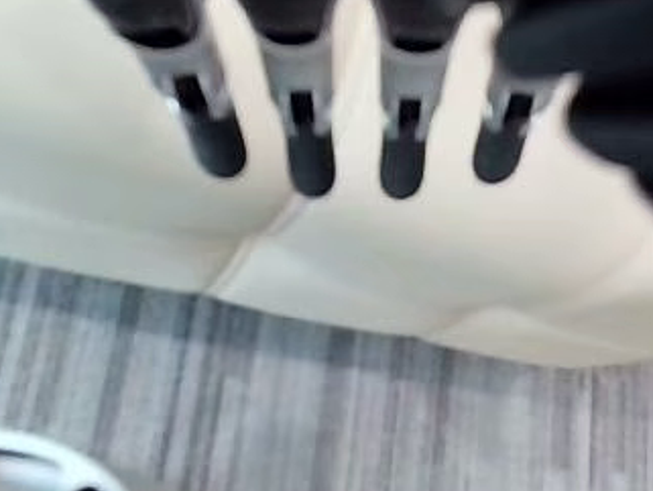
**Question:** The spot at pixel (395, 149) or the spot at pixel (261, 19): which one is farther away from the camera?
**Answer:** The spot at pixel (395, 149) lies farther out.

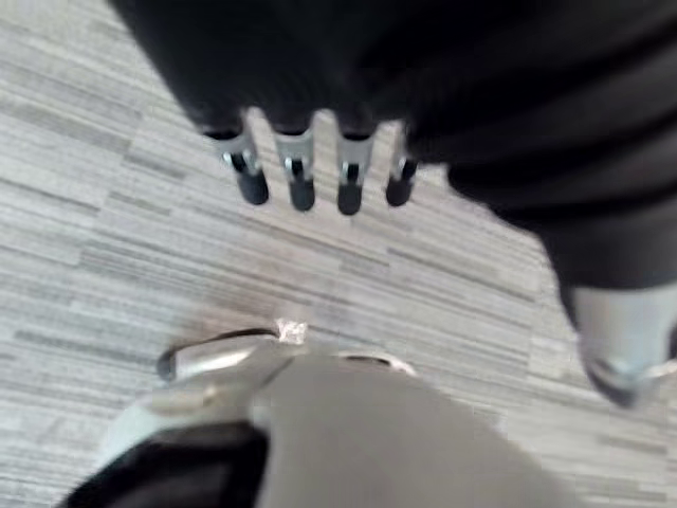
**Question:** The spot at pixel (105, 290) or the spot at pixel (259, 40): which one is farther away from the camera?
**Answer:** The spot at pixel (105, 290) lies farther out.

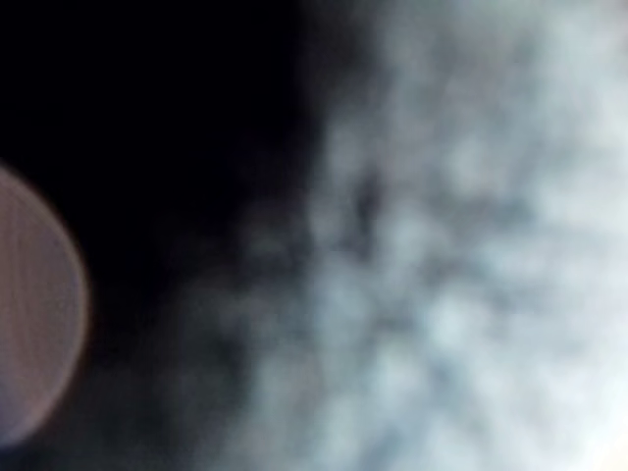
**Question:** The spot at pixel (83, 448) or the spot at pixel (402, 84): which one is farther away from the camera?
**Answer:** The spot at pixel (83, 448) lies farther out.

